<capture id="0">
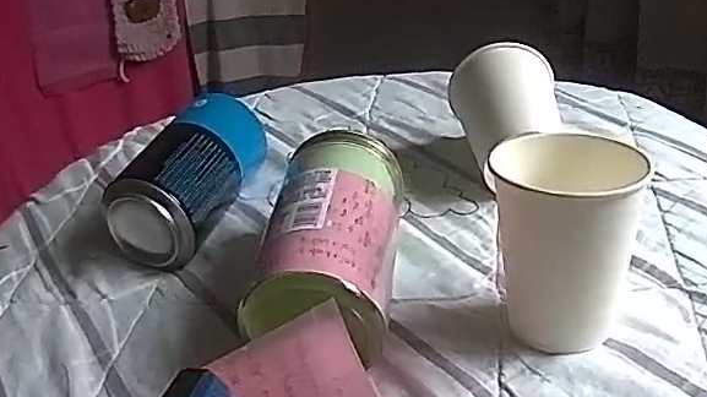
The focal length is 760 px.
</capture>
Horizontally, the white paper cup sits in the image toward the right.
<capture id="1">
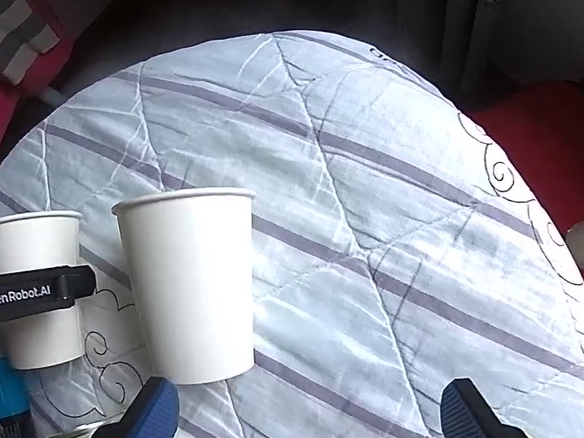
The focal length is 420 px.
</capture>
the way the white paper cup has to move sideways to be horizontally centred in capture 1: right.
